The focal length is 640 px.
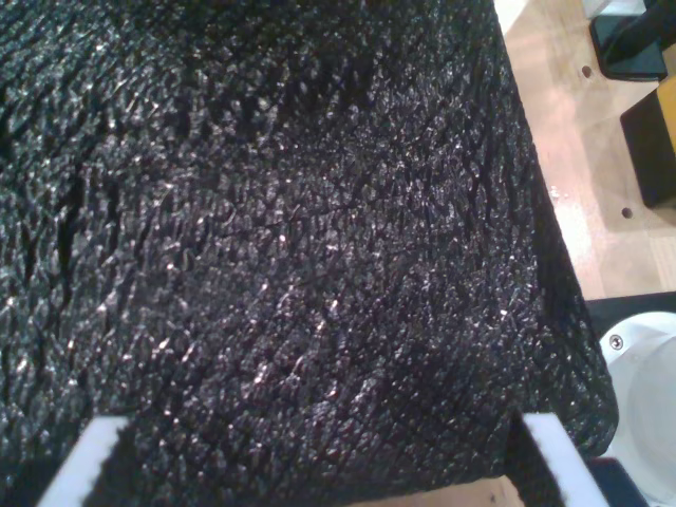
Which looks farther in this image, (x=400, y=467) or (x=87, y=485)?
(x=400, y=467)

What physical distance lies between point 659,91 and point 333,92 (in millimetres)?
225

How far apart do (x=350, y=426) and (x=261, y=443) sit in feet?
0.11

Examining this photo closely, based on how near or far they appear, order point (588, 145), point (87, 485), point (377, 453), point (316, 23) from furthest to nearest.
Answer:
1. point (588, 145)
2. point (316, 23)
3. point (377, 453)
4. point (87, 485)

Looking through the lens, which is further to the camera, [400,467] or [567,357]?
[567,357]

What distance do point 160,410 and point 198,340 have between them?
0.03 metres

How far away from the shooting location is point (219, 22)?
0.942 feet

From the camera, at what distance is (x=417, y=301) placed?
257 mm

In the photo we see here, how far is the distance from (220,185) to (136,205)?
3.3cm

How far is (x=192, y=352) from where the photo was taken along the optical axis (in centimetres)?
22.9

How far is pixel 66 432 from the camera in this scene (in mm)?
214

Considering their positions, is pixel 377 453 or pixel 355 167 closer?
pixel 377 453

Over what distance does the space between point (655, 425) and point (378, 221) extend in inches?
6.93

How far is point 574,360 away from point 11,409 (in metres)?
0.21

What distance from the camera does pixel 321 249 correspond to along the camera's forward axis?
0.842ft

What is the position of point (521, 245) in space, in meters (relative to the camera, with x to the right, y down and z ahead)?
(0.079, -0.006, 0.279)

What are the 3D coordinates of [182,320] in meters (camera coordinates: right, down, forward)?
(-0.057, 0.022, 0.232)

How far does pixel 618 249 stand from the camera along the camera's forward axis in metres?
0.40

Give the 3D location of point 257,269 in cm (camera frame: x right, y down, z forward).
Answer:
(-3.1, 0.4, 24.7)

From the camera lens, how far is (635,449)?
0.33 metres

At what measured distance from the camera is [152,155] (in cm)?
25.5

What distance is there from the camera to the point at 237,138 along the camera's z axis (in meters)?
0.27

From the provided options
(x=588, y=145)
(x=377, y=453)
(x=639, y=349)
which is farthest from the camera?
(x=588, y=145)
